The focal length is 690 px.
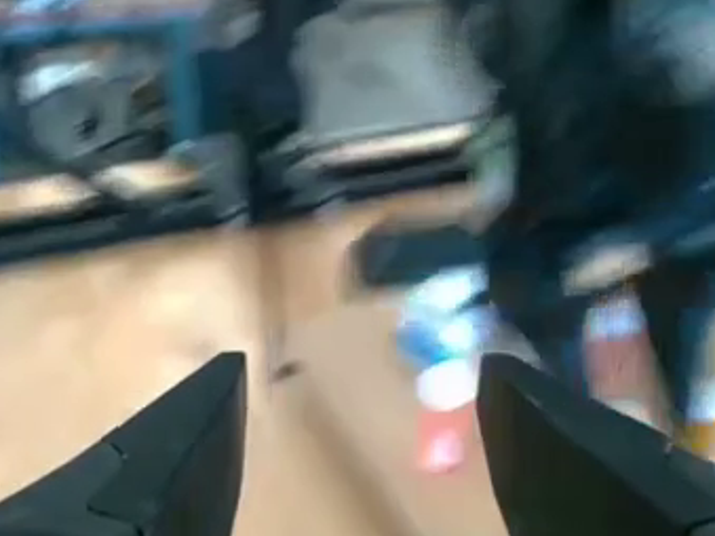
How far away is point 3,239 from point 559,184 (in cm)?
59.9

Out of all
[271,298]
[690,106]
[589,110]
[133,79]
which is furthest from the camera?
[133,79]

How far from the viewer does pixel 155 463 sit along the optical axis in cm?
6.8

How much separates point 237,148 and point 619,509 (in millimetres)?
692

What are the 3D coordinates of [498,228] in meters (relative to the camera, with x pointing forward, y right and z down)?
(0.241, 0.049, -0.014)

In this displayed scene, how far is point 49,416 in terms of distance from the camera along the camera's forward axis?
1.557 ft

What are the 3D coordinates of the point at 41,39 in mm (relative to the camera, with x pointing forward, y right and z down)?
(1806, -876, -633)

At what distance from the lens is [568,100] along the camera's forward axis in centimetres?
23.0

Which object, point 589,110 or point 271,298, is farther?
point 271,298

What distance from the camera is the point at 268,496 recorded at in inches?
16.70

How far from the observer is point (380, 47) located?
483.1 centimetres

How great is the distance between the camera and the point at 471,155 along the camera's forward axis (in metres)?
0.86

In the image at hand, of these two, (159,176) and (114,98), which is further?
(114,98)

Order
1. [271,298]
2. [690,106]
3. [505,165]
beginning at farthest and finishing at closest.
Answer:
[271,298] → [505,165] → [690,106]

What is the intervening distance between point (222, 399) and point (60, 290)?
58.8cm

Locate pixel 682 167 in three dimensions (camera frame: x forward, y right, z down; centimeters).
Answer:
(20.8, 9.5, -3.0)

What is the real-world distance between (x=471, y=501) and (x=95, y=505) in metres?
0.34

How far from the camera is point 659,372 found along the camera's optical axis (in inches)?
10.24

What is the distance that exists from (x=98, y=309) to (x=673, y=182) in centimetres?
50.5

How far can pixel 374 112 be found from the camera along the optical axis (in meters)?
3.68

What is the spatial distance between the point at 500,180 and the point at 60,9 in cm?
187.4

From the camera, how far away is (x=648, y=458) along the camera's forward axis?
0.07 metres
